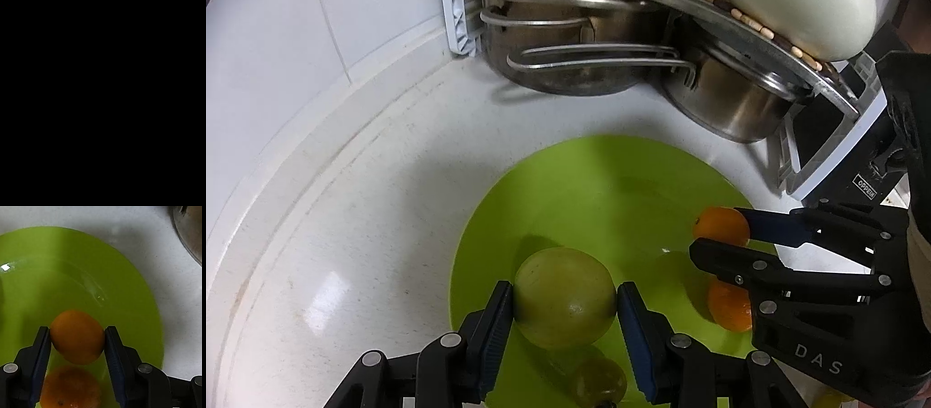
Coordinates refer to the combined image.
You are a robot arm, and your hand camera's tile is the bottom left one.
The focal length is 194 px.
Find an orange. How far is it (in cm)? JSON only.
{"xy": [77, 336], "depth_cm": 10.6}
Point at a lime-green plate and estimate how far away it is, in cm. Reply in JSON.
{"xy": [61, 258], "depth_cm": 18.4}
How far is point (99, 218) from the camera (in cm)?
22.2
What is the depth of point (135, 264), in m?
0.187
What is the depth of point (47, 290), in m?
0.176
